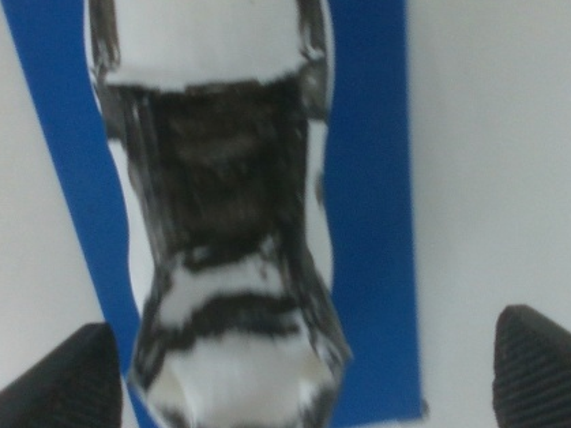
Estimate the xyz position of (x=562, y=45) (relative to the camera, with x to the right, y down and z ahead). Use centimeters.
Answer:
(7.4, -4.5, 16.3)

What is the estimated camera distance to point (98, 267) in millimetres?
174

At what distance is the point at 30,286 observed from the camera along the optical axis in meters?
0.176

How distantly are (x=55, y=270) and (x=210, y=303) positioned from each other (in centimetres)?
7.6

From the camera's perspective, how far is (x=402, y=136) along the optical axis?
0.169 m

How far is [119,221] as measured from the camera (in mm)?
169

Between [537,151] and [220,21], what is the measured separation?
10.6 cm

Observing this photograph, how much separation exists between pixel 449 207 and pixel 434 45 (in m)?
0.049

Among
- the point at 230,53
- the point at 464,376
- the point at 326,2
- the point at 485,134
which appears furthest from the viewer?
the point at 464,376

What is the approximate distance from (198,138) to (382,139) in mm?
67

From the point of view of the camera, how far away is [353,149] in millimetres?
169

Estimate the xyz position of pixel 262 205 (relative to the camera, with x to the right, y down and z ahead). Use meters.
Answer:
(-0.004, -0.002, 0.120)

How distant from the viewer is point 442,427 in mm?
223

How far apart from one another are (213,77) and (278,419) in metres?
0.067

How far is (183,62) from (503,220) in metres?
0.114

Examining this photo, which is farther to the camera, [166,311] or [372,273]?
[372,273]

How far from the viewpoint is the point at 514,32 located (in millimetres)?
160

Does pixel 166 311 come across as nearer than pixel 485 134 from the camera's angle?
Yes

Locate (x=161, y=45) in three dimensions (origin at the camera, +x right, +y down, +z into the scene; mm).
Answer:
(-23, -32, 116)

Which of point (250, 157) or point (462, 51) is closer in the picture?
point (250, 157)

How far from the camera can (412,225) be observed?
7.15 inches

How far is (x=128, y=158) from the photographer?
0.121 m

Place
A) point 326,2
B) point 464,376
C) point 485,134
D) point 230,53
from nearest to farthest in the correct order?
point 230,53 < point 326,2 < point 485,134 < point 464,376
